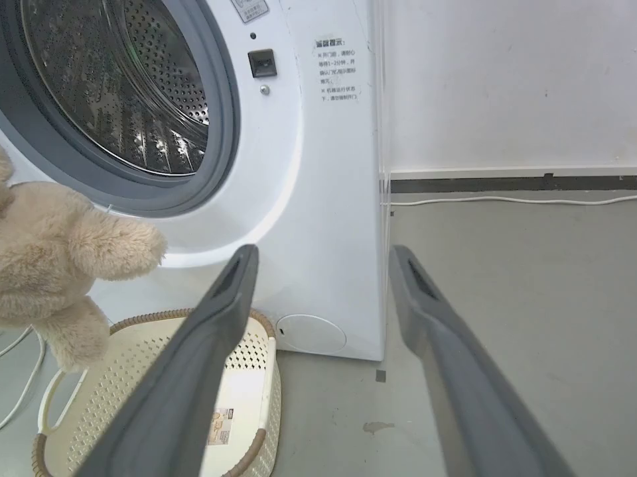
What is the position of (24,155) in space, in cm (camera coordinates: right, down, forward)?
(-38.5, -10.9, 40.7)

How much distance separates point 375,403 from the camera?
516 millimetres

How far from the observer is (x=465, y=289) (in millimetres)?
655

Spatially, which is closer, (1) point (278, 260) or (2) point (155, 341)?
(1) point (278, 260)

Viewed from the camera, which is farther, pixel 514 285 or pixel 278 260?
pixel 514 285

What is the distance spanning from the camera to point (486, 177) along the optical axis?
838mm

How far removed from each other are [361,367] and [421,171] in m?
0.55

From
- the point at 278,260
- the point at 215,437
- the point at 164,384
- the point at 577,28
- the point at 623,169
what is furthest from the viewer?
the point at 623,169

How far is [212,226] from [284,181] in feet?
0.45

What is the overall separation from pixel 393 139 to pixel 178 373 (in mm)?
847

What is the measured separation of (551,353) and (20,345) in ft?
3.54

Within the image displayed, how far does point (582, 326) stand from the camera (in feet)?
1.82

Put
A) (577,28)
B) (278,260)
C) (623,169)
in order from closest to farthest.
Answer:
(278,260) → (577,28) → (623,169)

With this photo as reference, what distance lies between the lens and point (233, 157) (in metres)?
0.36

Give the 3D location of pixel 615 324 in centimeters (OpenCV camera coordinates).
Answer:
(51.1, 14.9, 54.8)

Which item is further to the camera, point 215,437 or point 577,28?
point 577,28

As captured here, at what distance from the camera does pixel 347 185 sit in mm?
321

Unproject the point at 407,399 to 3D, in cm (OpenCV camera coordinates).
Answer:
(14.0, 25.4, 51.5)

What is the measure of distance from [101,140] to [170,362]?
0.55 metres

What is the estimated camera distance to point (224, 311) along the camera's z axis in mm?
82

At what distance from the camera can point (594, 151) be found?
74.5cm

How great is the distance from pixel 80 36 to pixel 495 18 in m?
0.73

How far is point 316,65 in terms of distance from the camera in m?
0.26
